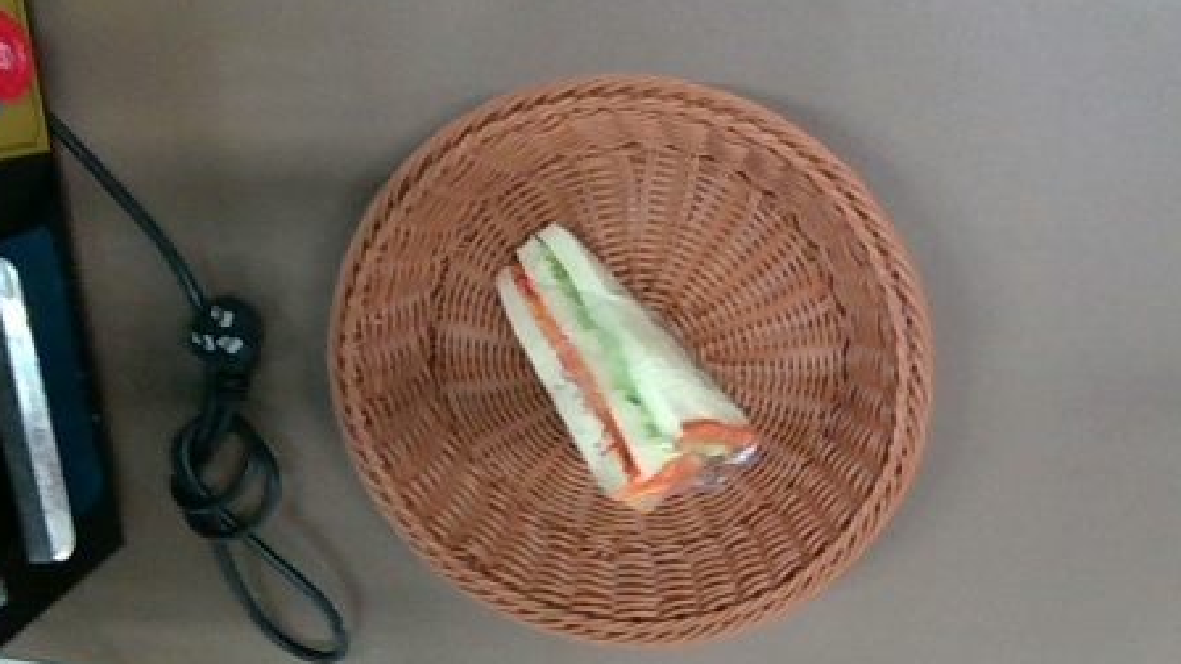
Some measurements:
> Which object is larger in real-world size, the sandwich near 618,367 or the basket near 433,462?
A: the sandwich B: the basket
B
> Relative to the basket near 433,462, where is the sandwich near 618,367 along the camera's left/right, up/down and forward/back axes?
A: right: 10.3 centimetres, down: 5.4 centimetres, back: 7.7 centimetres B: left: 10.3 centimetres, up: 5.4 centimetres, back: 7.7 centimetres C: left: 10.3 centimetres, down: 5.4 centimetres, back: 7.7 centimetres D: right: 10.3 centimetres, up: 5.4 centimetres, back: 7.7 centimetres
D
